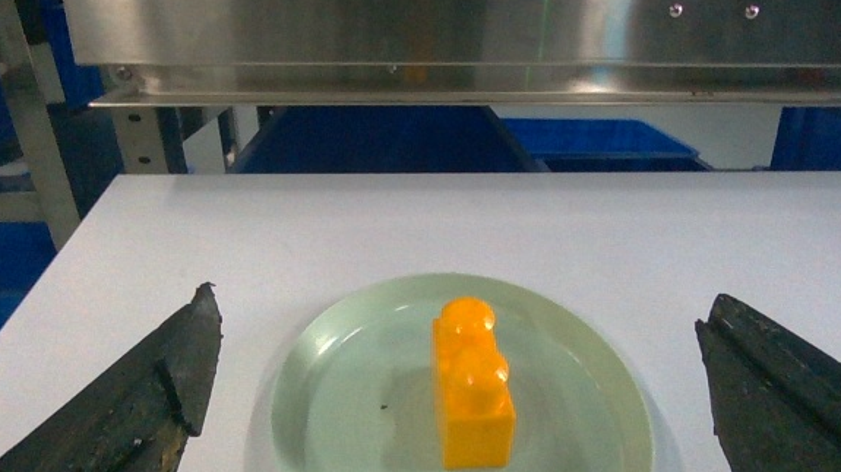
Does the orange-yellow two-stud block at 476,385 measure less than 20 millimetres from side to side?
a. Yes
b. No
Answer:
b. No
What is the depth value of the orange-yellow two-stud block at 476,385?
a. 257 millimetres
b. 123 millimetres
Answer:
a. 257 millimetres
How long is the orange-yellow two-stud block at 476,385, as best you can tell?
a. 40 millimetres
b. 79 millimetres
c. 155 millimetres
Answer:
b. 79 millimetres
